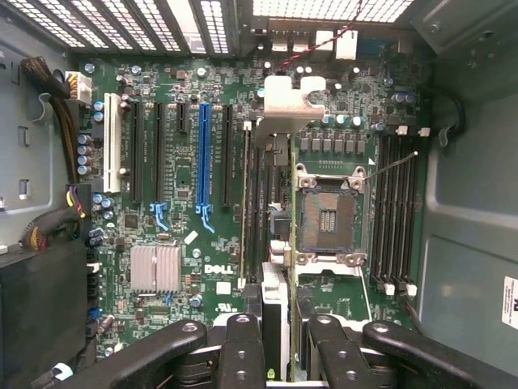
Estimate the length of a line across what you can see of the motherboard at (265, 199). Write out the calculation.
Actual size ≈ 30.2 cm
Endpoints: (93, 206), (422, 194)
Size in the image = sqrt((422 - 93)^2 + (206 - 194)^2) = 329 px
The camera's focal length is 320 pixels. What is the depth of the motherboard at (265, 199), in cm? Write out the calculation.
Depth = focal length * actual size / size in the image = 320 * 30.2 / 329 = 29.4 cm
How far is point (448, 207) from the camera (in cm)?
27.0
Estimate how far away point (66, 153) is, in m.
0.278
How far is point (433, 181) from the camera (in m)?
0.295
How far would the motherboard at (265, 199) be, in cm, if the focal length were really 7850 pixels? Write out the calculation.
Depth = focal length * actual size / size in the image = 7850 * 30.2 / 329 = 720.6 cm
